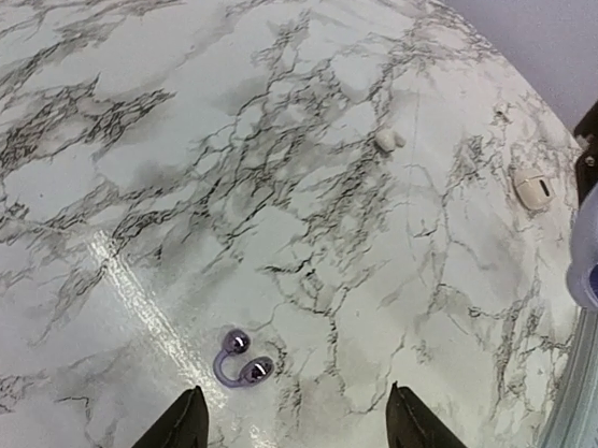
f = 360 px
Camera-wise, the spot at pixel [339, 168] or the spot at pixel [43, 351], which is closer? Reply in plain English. Looking at the spot at pixel [339, 168] and the spot at pixel [43, 351], what sits nearer the lens is the spot at pixel [43, 351].
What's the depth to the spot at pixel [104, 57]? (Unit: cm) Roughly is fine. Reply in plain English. The estimated depth of the spot at pixel [104, 57] from the camera is 22 cm.
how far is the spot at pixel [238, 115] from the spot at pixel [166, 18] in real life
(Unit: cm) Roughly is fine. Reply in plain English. Going straight from the spot at pixel [166, 18] to the spot at pixel [238, 115] covers 12 cm.
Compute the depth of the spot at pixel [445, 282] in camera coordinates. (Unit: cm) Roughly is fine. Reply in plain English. From where the picture was taken, the spot at pixel [445, 282] is about 24 cm away.
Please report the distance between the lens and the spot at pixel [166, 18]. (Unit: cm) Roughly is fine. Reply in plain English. In this image, the depth of the spot at pixel [166, 18] is roughly 26 cm.
